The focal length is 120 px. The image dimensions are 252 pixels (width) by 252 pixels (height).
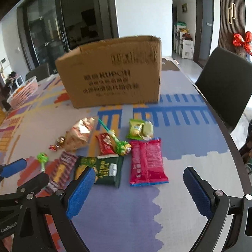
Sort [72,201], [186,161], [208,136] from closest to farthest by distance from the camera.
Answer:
1. [72,201]
2. [186,161]
3. [208,136]

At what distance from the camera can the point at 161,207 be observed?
0.134 meters

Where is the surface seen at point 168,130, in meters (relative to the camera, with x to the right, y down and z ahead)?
(0.084, 0.008, 0.224)

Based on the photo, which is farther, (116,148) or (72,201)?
(116,148)

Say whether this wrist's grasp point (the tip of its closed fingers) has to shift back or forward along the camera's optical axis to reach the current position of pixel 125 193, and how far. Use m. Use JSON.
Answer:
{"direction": "forward", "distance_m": 0.031}

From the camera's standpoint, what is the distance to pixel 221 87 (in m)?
0.487

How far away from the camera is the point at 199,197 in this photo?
65mm

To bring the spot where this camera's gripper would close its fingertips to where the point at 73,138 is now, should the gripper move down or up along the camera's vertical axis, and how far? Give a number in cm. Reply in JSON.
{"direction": "up", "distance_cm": 2.3}

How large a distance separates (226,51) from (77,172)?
2.829ft

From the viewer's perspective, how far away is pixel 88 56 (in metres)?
0.202

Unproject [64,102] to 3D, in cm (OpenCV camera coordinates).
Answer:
(-21.3, -8.2, 36.5)

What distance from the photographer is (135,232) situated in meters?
0.113

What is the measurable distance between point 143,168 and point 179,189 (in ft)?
0.209

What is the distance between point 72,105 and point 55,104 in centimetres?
9.3

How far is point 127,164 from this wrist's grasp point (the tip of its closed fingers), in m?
0.068

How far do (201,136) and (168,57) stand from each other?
1.833ft

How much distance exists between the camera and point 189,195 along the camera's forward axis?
5.37 inches

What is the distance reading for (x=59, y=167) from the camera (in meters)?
0.191

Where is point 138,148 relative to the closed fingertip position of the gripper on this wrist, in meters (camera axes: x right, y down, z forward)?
(0.005, -0.008, 0.064)

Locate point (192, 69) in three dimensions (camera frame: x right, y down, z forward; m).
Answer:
(1.503, -1.377, 2.255)

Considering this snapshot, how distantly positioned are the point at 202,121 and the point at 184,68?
8.859ft

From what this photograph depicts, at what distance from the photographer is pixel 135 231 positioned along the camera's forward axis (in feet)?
0.376

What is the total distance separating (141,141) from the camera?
0.208 metres

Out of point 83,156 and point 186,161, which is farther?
point 83,156

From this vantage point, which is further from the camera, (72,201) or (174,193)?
(174,193)

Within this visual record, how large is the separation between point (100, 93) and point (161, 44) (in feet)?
0.563

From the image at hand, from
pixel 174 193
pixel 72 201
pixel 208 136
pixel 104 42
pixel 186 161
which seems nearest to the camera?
pixel 72 201
